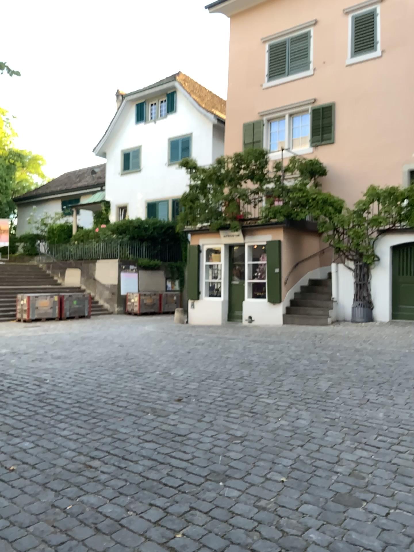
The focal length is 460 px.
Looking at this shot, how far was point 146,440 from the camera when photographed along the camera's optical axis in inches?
150

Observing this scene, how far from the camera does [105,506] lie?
108 inches

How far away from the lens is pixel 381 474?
316 centimetres

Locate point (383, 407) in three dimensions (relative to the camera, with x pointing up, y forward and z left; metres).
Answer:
(-1.38, 4.62, -1.78)

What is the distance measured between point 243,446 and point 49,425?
1.81 metres

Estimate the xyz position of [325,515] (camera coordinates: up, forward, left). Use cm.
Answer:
(-140, 263, -68)

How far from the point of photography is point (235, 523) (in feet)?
8.29

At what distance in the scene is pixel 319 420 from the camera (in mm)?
4266

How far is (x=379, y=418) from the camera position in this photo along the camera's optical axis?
429 centimetres

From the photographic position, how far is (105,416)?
4.43m

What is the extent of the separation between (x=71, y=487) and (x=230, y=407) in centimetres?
206

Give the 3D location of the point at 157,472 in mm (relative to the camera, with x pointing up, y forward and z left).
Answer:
(-1400, 3195, 337)

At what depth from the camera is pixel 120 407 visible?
4703mm

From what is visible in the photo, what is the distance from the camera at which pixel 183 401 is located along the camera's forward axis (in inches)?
194
